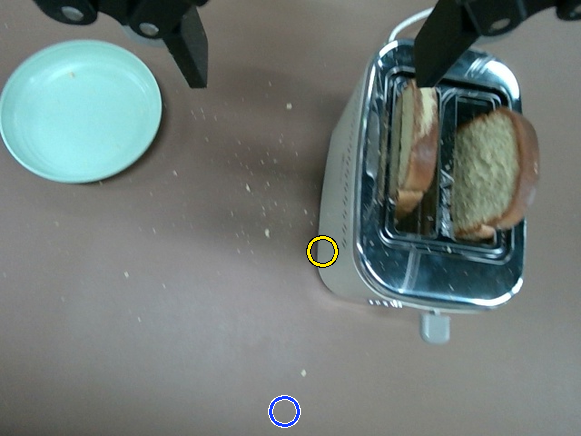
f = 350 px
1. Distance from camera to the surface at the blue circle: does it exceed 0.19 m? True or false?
True.
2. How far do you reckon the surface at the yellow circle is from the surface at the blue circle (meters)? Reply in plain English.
The distance is about 0.196 m.
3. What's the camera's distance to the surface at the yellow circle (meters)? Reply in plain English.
0.409 m from the camera.
